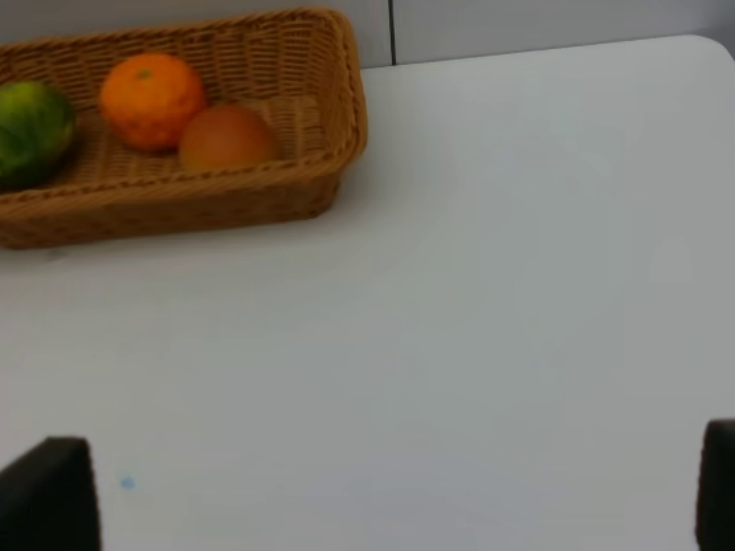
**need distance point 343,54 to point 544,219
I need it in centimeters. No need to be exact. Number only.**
18

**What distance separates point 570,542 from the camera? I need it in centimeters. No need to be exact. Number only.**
38

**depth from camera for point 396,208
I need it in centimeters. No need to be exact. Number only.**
55

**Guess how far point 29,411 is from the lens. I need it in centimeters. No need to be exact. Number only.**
46

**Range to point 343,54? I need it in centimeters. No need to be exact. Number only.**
57

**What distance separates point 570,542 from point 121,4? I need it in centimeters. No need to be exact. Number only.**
49

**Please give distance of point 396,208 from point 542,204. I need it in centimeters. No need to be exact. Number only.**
10

